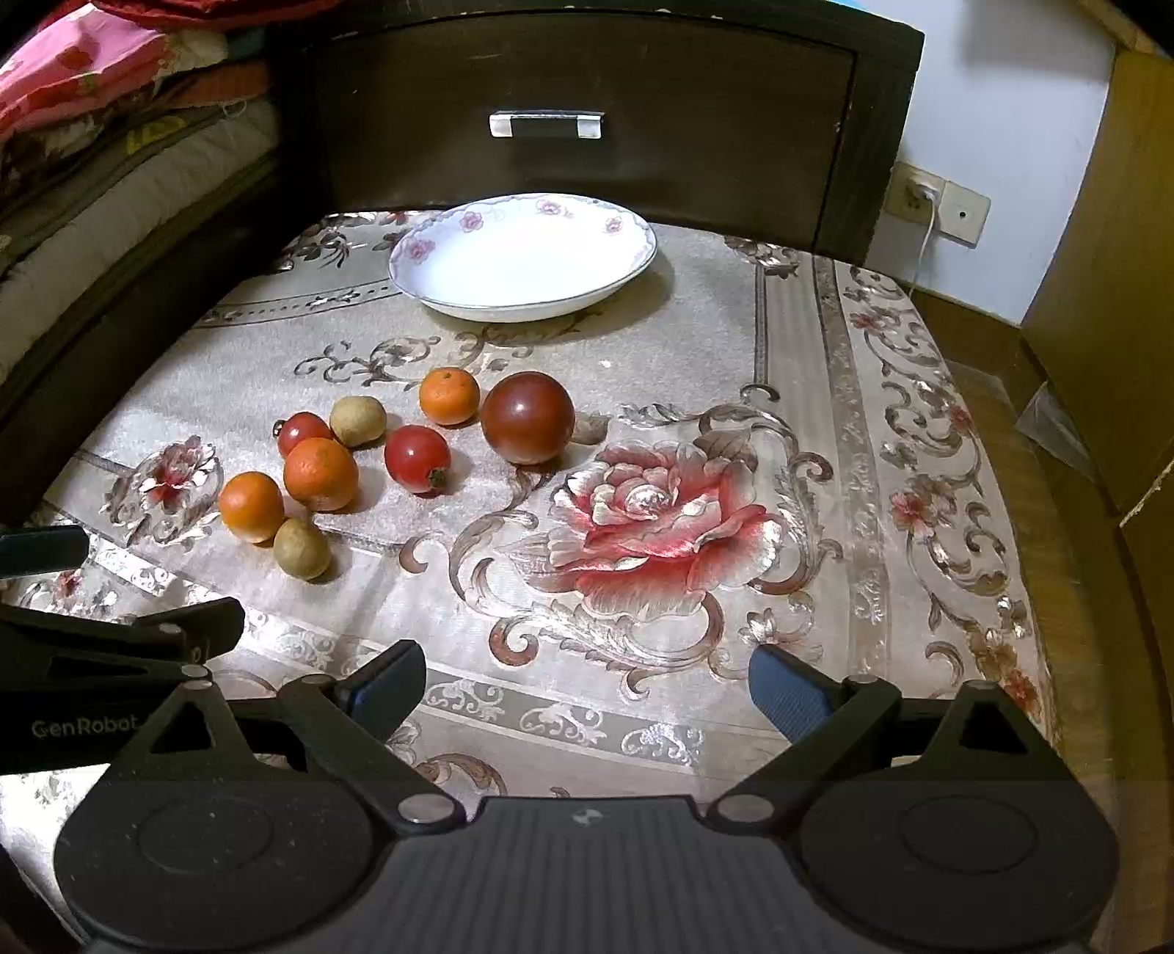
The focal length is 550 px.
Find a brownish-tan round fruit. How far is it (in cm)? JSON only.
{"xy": [527, 415], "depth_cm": 22.5}
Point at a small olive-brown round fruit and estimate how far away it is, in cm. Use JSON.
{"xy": [299, 544], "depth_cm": 19.8}
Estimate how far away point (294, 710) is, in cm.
7.3
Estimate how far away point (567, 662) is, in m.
0.192
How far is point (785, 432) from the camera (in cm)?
26.3
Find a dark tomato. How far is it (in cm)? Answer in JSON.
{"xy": [417, 459], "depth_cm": 22.7}
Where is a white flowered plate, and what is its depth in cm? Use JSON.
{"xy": [532, 256], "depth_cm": 36.3}
